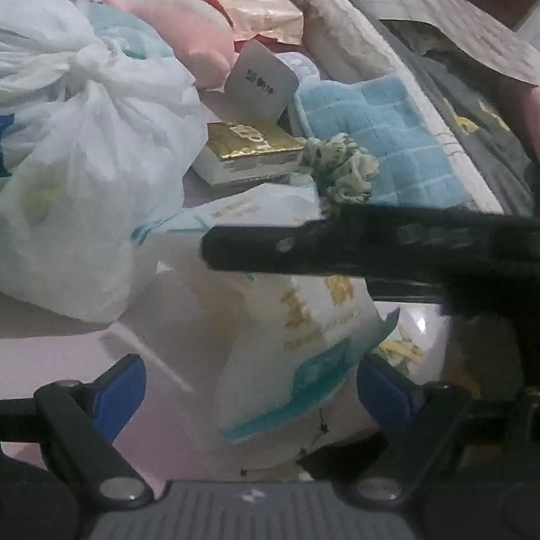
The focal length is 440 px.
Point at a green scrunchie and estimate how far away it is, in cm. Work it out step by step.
Pixel: (344, 168)
Edges: (312, 178), (375, 157)
Size in the image = sqrt((375 - 312)^2 + (178 - 157)^2) = 66 px
Actual size ≈ 5.0 cm
Depth = focal length * actual size / size in the image = 440 * 5.0 / 66 = 33.3 cm
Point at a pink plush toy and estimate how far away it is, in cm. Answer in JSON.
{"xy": [183, 31], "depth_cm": 27.7}
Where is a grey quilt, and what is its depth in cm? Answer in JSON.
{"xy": [452, 31], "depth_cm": 59.2}
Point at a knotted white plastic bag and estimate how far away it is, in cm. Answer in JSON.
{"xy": [26, 136], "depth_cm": 16.6}
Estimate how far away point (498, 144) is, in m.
0.54
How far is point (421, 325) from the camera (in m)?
0.32
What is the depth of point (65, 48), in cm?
18.3
